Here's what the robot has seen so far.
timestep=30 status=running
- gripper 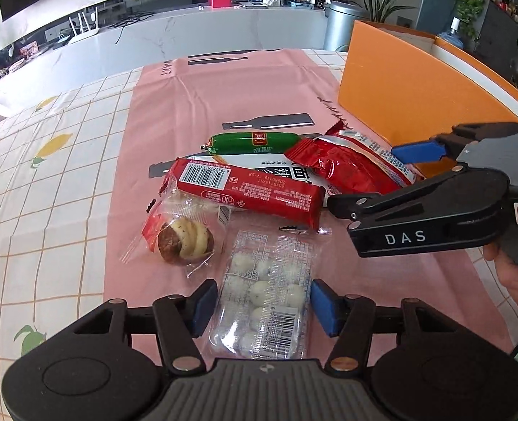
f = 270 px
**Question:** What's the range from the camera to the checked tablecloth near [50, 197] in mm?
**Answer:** 207 millimetres.

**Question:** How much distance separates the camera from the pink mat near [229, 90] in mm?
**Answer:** 322 millimetres.

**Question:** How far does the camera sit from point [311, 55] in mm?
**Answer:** 419 millimetres.

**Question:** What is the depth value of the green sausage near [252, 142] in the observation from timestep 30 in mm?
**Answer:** 225 millimetres.

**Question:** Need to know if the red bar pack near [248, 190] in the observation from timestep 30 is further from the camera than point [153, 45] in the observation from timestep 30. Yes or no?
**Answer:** No.

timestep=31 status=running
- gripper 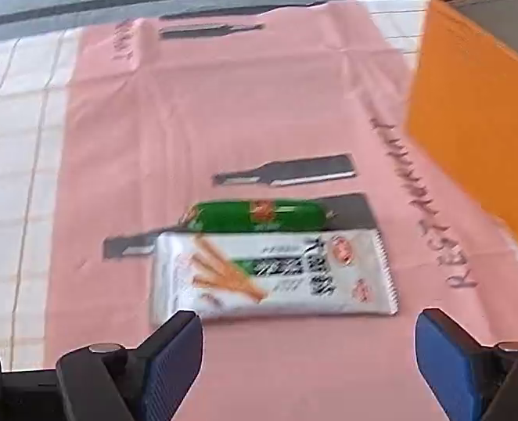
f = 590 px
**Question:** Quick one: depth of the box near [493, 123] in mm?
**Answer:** 338 millimetres.

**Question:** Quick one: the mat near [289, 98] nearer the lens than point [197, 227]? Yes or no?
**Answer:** No.

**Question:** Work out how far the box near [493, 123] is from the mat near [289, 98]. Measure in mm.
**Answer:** 174 millimetres.

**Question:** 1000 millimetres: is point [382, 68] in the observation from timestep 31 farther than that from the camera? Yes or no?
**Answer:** No.

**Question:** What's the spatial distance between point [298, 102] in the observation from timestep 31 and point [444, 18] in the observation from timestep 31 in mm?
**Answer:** 144 millimetres.

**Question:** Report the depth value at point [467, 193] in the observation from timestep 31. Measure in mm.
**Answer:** 384 millimetres.

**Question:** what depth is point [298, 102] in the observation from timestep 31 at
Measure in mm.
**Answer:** 453 millimetres.

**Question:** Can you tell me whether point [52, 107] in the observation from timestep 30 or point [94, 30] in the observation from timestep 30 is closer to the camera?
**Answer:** Point [52, 107] in the observation from timestep 30.

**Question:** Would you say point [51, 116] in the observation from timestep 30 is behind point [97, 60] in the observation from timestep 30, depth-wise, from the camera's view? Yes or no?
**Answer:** No.

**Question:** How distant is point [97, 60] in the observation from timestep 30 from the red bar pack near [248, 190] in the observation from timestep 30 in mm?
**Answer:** 1608 millimetres.

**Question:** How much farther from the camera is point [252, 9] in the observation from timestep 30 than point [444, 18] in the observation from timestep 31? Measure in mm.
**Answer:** 893 millimetres.

